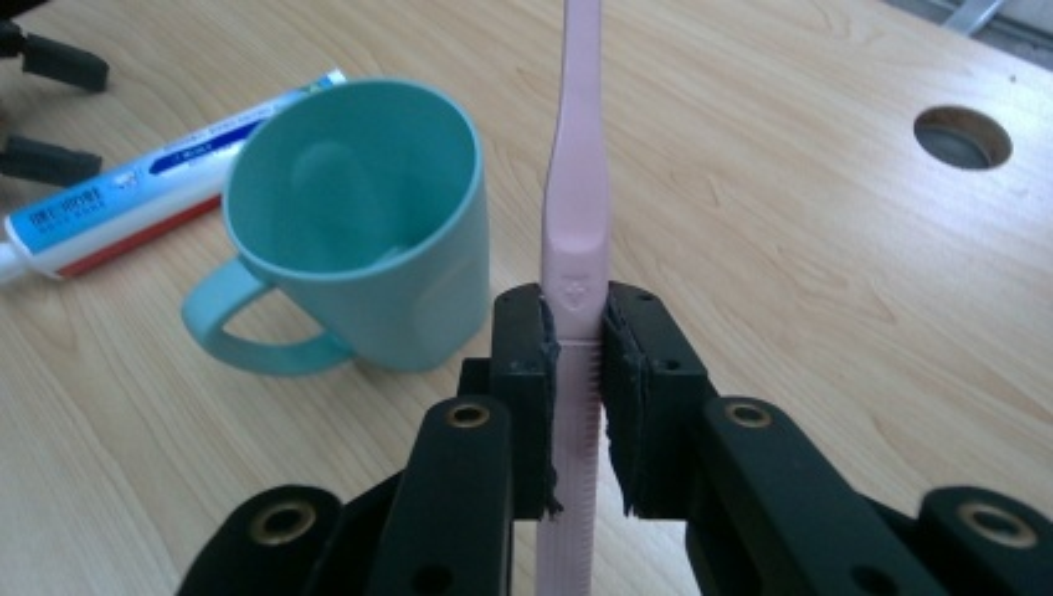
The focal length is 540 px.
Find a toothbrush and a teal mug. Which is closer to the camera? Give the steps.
Toothbrush: pixel (574, 222), depth ≈ 9.6 cm
Teal mug: pixel (356, 192), depth ≈ 23.8 cm
Compare the depths: 9.6 < 23.8
Answer: toothbrush
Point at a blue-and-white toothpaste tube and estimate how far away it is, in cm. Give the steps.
Location: (125, 204)
Endpoints: (159, 150), (188, 216)
Size in the image = sqrt((188 - 159)^2 + (216 - 150)^2) = 72 px
Real size ≈ 3.6 cm
Distance = focal length * real size / size in the image = 540 * 3.6 / 72 = 27.0 cm
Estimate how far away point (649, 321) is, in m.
0.091
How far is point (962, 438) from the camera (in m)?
0.225
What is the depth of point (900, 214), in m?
0.279
